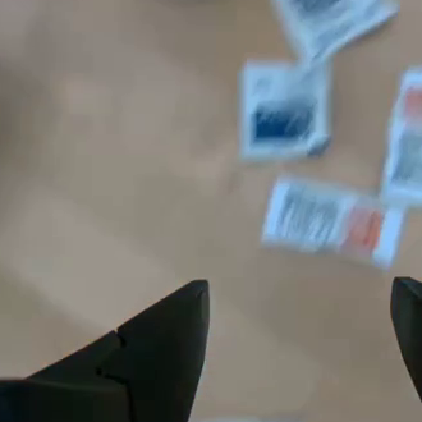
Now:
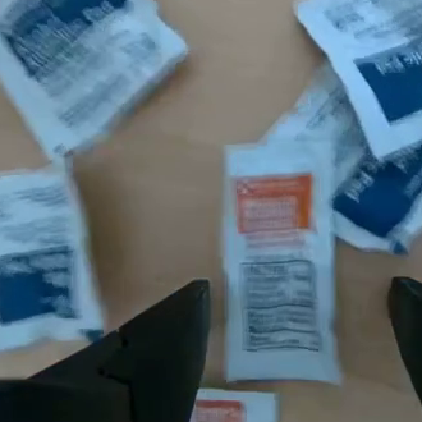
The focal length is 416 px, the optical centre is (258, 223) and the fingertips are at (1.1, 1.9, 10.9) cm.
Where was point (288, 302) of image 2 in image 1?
[421, 160]
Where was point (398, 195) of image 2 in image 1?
out of view
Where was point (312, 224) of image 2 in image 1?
out of view
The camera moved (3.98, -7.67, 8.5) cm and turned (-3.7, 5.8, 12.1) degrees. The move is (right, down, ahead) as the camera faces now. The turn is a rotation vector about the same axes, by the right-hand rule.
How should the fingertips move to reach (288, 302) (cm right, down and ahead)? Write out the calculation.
Same point in image 1: (421, 160)
Lens distortion: small
With the camera's turn undone = (421, 160) rotated by (3.7, -5.8, -12.1) degrees = (357, 107)
Disparity in y = 107 - 302 = -195 px
Pixels from centre = 107 - 223 = -116 px
Depth = (focal length * move down - pixels from centre * move ahead) / disparity = (416 * (-7.67) - (-116) * 8.5) / (-195) = (-3190.72 - (-986)) / (-195) = -2204.72 / (-195) = 11.3 cm
Right of the camera = (x - centre x) * depth / focal length = (288 - 258) * 11.3 / 416 = 0.8 cm
Down from the camera = (y - centre y) * depth / focal length = (302 - 223) * 11.3 / 416 = 2.1 cm
Offset = (right, down, depth) - fingertips = (0.8, 2.1, 11.3) - (1.1, 1.9, 10.9) = (-0.3, 0.2, 0.4) cm
Is that point where the fingertips would close? yes
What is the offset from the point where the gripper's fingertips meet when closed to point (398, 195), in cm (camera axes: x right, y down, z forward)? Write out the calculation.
Same point in image 1: out of view, so can't triangulate
Estimated depth ≈ 10.8 cm
Right of the camera = (x - centre x) * depth / focal length = (398 - 258) * 10.8 / 416 = 3.6 cm
Down from the camera = (y - centre y) * depth / focal length = (195 - 223) * 10.8 / 416 = -0.7 cm
Offset = (right, down, depth) - fingertips = (3.6, -0.7, 10.8) - (1.1, 1.9, 10.9) = (2.5, -2.6, -0.1) cm
Is that point where the fingertips would close? no
